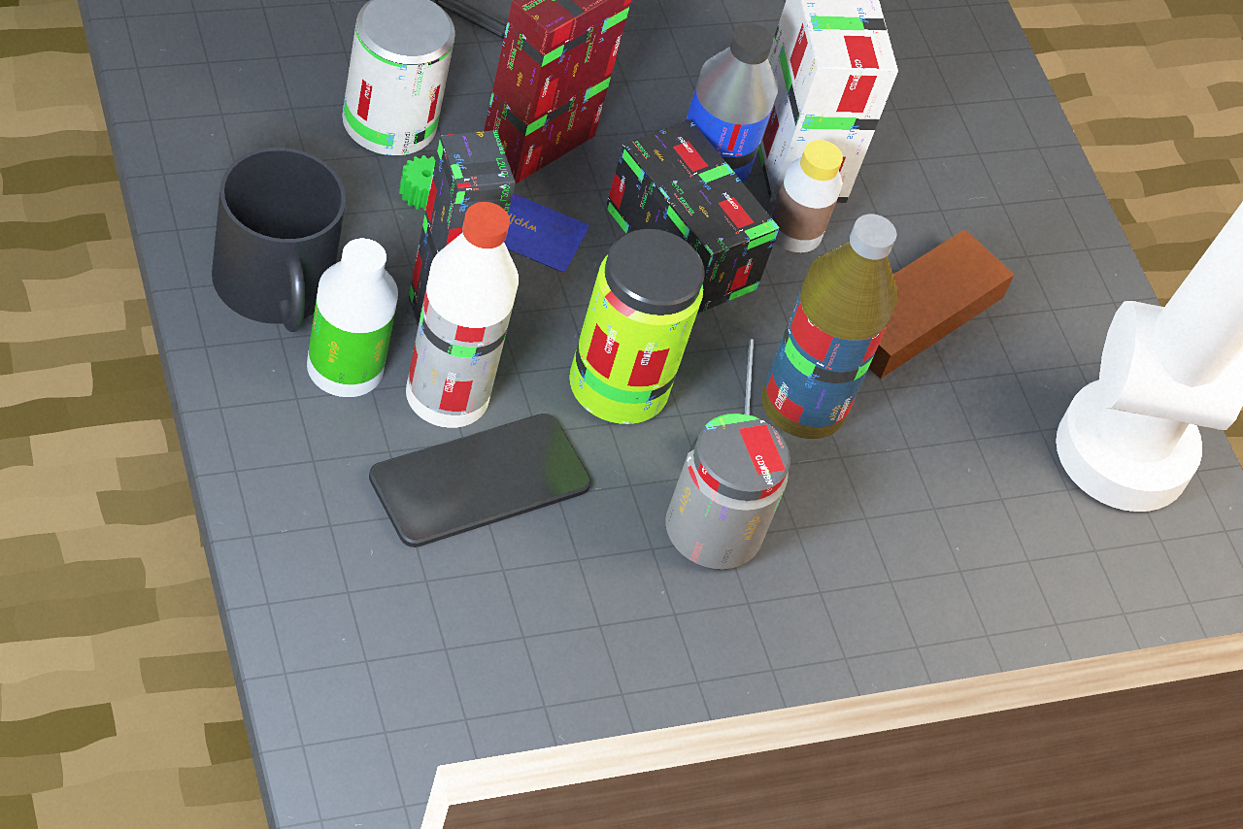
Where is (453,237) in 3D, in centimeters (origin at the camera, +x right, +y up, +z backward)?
(-11.7, 12.3, -179.0)

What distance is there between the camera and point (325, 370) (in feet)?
6.004

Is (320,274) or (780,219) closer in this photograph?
(320,274)

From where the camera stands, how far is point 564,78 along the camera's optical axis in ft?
6.350

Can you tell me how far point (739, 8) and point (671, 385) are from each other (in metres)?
0.438

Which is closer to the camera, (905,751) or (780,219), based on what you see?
(905,751)

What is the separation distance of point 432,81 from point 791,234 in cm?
30.2

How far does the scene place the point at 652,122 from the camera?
2068 millimetres

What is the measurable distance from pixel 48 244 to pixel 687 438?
1107 mm

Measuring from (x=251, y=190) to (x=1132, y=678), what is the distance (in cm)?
85.8

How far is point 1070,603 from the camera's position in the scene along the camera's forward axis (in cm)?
186.2

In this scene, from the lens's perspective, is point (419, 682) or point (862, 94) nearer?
point (419, 682)

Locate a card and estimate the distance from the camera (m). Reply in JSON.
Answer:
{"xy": [543, 233], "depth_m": 1.975}

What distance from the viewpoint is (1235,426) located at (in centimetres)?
291.9

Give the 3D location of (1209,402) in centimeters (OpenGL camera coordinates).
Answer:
(41.7, 0.9, -183.3)

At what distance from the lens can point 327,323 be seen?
1792mm

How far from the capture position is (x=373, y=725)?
66.70 inches

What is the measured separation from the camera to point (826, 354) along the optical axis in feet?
5.997
